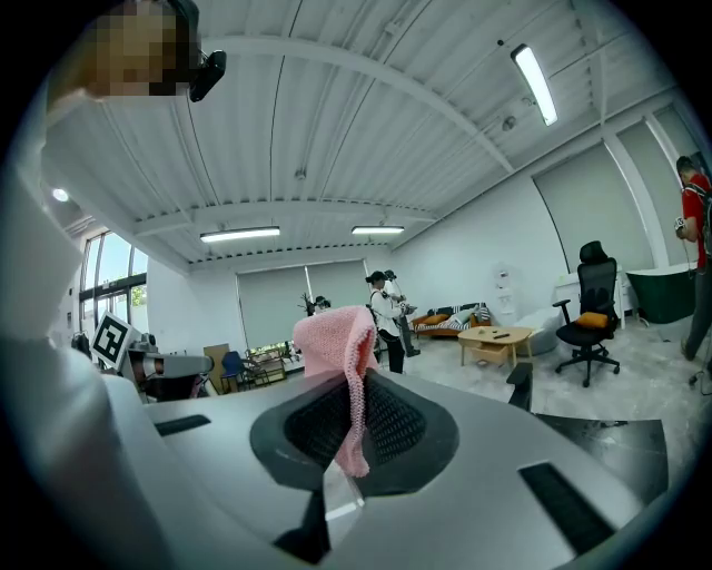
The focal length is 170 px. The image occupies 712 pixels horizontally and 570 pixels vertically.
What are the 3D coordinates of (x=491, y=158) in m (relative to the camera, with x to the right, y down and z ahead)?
(2.046, -1.976, 1.834)

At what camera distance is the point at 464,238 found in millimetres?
3122

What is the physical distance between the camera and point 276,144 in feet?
4.159

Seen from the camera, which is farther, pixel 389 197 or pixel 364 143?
pixel 389 197

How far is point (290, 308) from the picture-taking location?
3.902m

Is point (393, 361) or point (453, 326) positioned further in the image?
point (453, 326)

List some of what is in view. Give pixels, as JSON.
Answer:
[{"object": "cloth", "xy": [336, 344]}]

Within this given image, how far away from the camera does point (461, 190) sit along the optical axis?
274.9cm

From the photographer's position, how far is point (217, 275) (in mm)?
3229

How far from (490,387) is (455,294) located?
2.435 metres

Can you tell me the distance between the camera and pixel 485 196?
2.554 m

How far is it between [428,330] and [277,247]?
3965 mm

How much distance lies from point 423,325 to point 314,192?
352.4 cm

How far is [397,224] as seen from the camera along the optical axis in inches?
152.80

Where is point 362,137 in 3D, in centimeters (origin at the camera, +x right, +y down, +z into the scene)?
(2.5, -156.9, 144.1)

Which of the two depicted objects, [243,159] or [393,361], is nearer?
[243,159]

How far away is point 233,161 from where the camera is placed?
126.2 centimetres

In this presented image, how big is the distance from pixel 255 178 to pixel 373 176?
1.530m
